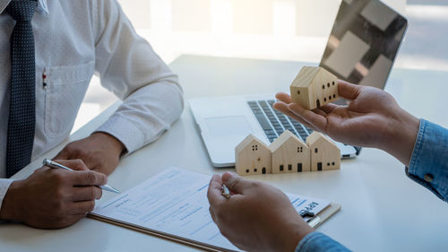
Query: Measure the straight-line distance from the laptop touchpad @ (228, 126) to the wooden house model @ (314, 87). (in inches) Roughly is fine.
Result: approximately 13 inches
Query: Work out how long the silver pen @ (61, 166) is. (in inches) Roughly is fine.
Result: approximately 5 inches
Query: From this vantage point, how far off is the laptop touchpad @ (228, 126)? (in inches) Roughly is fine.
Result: approximately 57 inches
